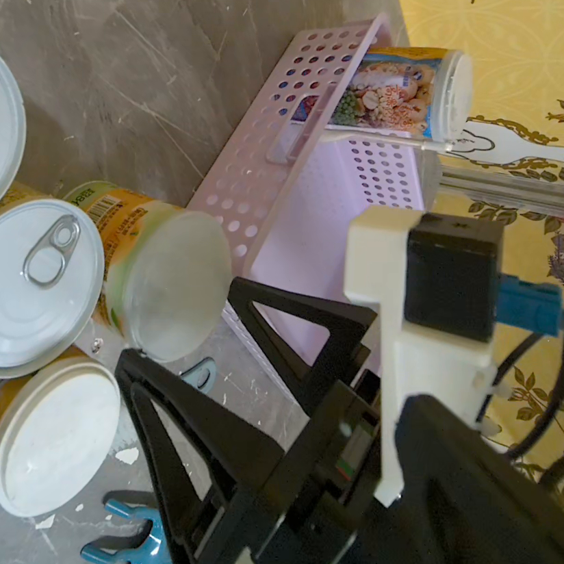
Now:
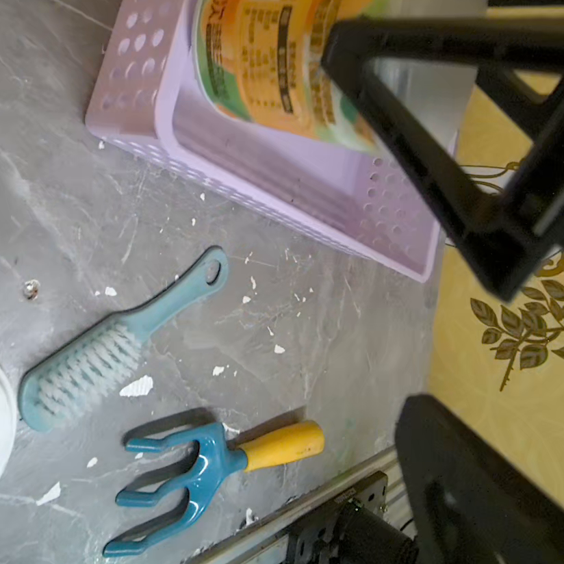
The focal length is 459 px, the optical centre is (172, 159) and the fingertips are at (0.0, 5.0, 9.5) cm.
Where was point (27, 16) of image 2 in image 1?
[163, 154]
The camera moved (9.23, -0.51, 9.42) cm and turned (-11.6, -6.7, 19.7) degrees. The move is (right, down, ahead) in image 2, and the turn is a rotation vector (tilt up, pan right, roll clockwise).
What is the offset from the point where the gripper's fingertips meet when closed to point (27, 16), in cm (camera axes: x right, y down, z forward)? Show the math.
Match in image 1: (163, 154)
Lens distortion: small
With the camera's turn undone = (163, 154) rotated by (11.6, 6.7, -19.7) degrees = (199, 55)
Disparity in x = 199 - 27 = 172 px
Pixels from centre = 199 - 172 = 27 px
Depth = (focal length * move right - pixels from centre * move ahead) / disparity = (459 * 9.23 - 27 * 9.42) / 172 = (4236.57 - 254.34) / 172 = 3982.23 / 172 = 23.2 cm
Right of the camera ~ -7.3 cm
Down from the camera ~ -6.8 cm
From the fingertips = (right, down, depth) - fingertips = (-7.3, -6.8, 23.2) - (0.0, 5.0, 9.5) = (-7.3, -11.8, 13.7) cm
Between the fingers? no
